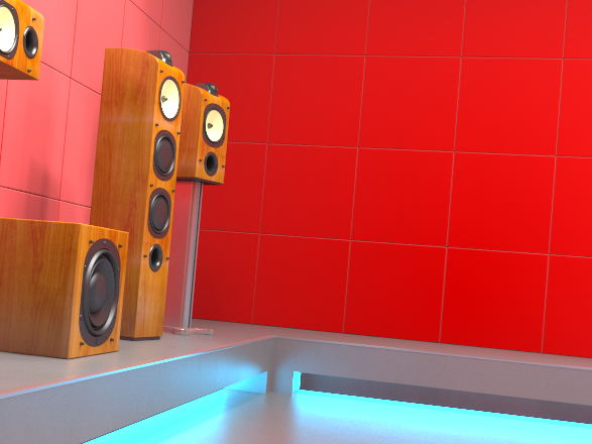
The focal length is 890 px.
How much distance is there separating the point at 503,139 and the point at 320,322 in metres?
1.34

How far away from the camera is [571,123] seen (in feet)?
15.4

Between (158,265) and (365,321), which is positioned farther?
(365,321)

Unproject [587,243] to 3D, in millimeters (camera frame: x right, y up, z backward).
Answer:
(1448, -110, -4630)

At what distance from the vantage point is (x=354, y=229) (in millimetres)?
4838

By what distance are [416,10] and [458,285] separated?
1473 millimetres

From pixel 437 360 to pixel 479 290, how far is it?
0.88m

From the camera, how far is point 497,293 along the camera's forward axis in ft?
15.4

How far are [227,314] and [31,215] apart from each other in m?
1.80

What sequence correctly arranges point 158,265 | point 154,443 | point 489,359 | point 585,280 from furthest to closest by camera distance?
1. point 585,280
2. point 489,359
3. point 158,265
4. point 154,443

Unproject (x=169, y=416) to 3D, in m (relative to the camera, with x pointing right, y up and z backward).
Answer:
(-0.44, -0.68, -3.08)

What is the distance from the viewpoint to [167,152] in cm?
321

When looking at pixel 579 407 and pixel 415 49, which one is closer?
pixel 579 407

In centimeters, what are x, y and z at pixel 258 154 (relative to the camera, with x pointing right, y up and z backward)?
(-21, 37, -497)

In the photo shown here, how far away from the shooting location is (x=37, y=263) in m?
2.33

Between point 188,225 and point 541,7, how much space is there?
229 cm

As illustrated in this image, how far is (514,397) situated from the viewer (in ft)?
13.3

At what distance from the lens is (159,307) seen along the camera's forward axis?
10.6ft

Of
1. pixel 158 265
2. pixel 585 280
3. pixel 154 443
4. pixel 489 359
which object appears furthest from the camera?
pixel 585 280

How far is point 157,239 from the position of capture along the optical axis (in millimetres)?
3186

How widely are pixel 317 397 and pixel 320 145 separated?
1.50m

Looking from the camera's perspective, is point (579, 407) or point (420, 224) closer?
point (579, 407)

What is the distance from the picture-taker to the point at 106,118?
3183mm
